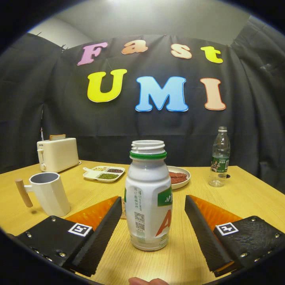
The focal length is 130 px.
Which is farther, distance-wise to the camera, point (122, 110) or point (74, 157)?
point (122, 110)

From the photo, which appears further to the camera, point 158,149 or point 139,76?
point 139,76

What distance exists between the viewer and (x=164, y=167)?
4.86 inches

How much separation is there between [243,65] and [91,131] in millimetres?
1355

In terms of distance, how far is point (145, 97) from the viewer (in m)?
0.818

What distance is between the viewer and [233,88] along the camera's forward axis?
0.695 m

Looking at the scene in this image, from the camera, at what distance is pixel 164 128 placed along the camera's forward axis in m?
0.803

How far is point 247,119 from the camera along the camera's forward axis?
2.128ft

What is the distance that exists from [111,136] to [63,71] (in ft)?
3.273

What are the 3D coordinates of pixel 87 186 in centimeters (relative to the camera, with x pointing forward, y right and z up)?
(39.9, -19.7, -17.0)

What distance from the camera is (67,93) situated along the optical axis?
36.54 inches

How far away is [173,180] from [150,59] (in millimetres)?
967

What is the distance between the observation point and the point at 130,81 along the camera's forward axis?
2.734 ft

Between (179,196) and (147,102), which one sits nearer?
(179,196)

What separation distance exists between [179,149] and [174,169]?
1.025ft

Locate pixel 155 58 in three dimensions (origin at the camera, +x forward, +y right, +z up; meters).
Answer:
(0.799, 0.081, 0.747)

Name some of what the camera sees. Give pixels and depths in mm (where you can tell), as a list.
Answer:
- round coaster (123, 212)
- white cup (49, 193): 198 mm
- white juice bottle (149, 195): 110 mm
- clear water bottle (220, 157)
- wooden table (255, 201): 211 mm
- white toaster (57, 153): 547 mm

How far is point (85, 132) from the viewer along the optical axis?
2.956 ft
